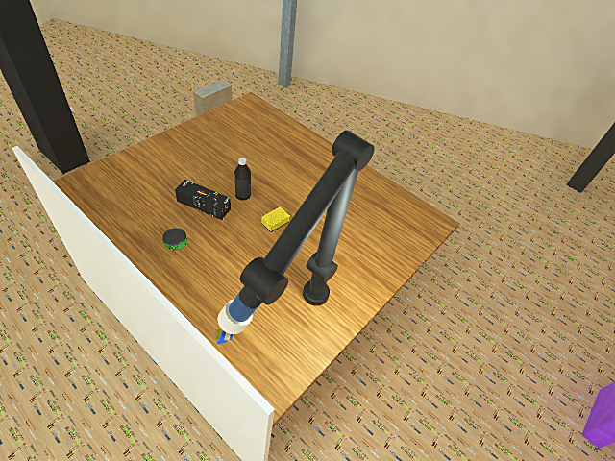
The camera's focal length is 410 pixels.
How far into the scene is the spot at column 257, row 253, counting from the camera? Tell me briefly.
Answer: It's 1.56 m away.
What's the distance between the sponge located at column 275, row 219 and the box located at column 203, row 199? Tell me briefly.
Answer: Somewhere around 0.29 m.
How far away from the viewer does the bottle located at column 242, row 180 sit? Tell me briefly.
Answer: The camera is 1.65 m from the bottle located at column 242, row 180.
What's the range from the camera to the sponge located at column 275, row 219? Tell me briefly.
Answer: The sponge located at column 275, row 219 sits about 1.63 m away.
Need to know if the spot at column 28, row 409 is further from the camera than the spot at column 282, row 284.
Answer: Yep
